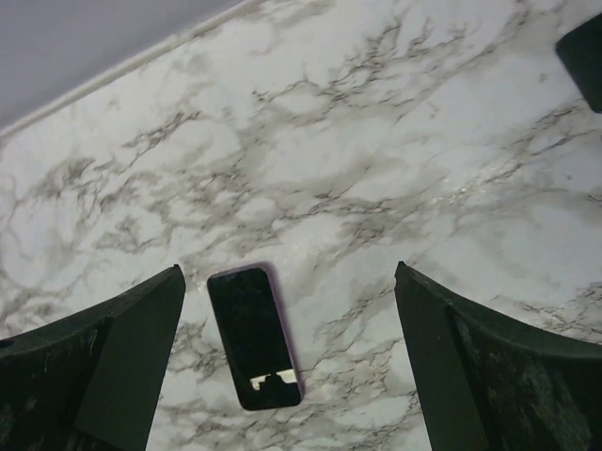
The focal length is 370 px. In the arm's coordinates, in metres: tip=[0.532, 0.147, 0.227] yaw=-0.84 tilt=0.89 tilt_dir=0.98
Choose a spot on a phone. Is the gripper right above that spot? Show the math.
Phone: at (241, 293)
Spot straight below the gripper: (359, 245)
Error right in the image ~ -0.118 m
Error up in the image ~ -0.049 m
Image right, in the arm's axes = (cos(yaw), sin(yaw)) = (cos(-0.84), sin(-0.84)) = (0.667, -0.745)
Image up, in the arm's axes = (-sin(yaw), cos(yaw)) = (0.745, 0.667)
Move = error right * image right + error up * image up = -0.118 * (0.667, -0.745) + (-0.049) * (0.745, 0.667) = (-0.115, 0.055) m
Target = tip + move = (0.532, 0.147) + (-0.115, 0.055) = (0.417, 0.202) m
Length of the move = sqrt((-0.115)**2 + 0.055**2) = 0.127 m
Lined up (within 0.02 m)? 0.127 >= 0.02, so no
